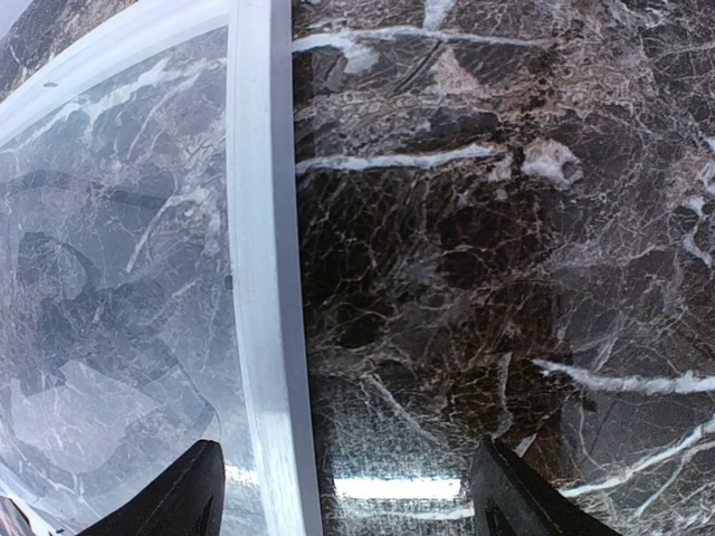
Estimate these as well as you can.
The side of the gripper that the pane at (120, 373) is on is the left.
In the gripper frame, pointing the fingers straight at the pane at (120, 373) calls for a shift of 0.11 meters to the left and 0.02 meters down.
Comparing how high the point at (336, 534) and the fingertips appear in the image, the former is lower.
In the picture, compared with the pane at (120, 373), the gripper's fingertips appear lower.
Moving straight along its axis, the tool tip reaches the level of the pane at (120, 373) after 0.05 meters.
